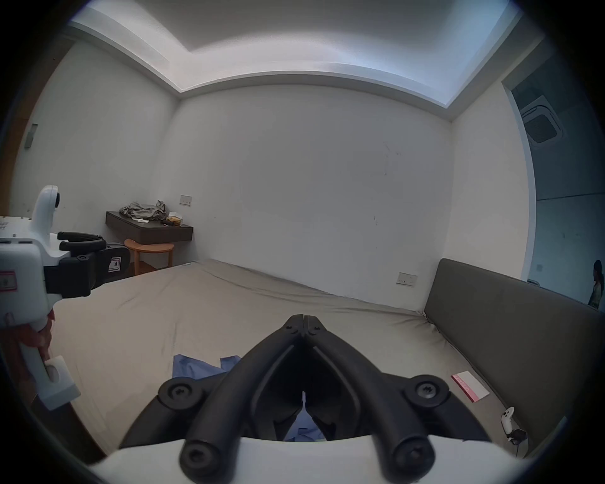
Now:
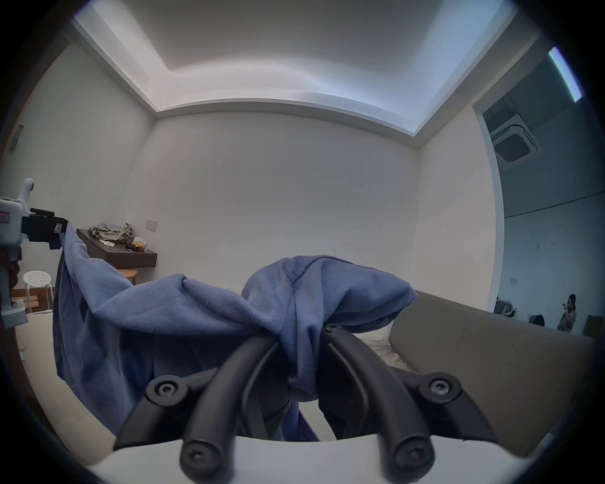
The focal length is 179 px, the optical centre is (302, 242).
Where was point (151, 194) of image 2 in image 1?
[182, 170]
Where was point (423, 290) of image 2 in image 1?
[458, 260]
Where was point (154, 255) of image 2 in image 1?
[190, 229]
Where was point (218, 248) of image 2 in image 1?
[256, 217]
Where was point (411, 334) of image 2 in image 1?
[446, 304]
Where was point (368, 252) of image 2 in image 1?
[406, 220]
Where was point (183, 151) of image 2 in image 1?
[213, 126]
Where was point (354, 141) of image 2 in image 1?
[387, 111]
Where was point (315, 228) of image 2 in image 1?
[355, 195]
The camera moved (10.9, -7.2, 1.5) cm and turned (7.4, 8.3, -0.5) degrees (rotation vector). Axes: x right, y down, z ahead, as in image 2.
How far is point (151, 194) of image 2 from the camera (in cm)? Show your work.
Same point in image 1: (182, 170)
Lens distortion: too large to triangulate
Estimated depth ~ 143.5 cm
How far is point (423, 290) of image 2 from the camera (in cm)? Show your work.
Same point in image 1: (458, 260)
Lens distortion: too large to triangulate
Estimated depth ~ 110.6 cm
